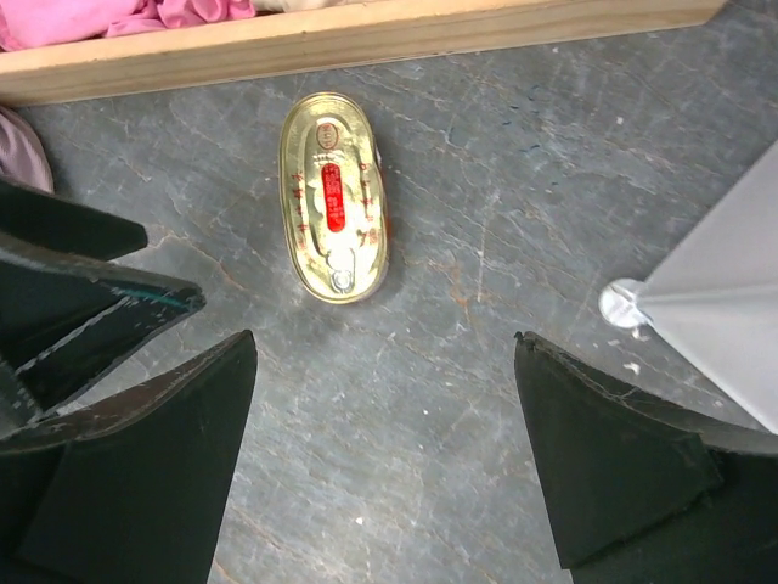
- What does the small can measure lengthwise? A rough figure will do.
- 15 cm
- I need the width of the small can. A rough figure will do.
- 7 cm
- what depth is the small can at
A rough figure will do.
- 33 cm
